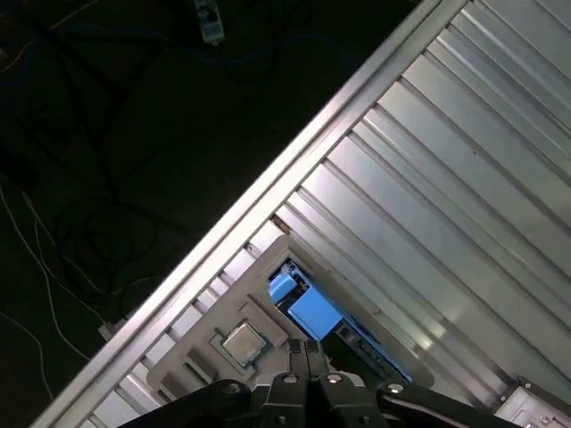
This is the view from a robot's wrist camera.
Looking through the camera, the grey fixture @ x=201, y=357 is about 349 millimeters away.
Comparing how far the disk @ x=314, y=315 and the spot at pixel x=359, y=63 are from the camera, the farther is the spot at pixel x=359, y=63.
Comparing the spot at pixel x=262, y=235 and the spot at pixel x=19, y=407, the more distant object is the spot at pixel x=19, y=407.
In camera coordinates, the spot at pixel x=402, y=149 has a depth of 371 millimeters.
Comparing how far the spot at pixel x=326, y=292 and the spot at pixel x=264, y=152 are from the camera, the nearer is the spot at pixel x=326, y=292.
